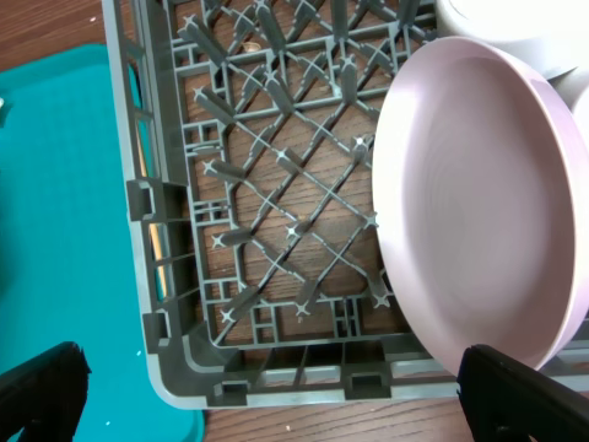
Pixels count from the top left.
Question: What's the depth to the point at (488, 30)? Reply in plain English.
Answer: The point at (488, 30) lies at roughly 0.244 m from the camera.

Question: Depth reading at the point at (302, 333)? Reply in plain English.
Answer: The point at (302, 333) has a depth from the camera of 0.358 m.

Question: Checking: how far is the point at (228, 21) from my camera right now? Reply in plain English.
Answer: The camera's distance to the point at (228, 21) comes out to 0.357 m.

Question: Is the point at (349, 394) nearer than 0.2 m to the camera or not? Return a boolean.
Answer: False

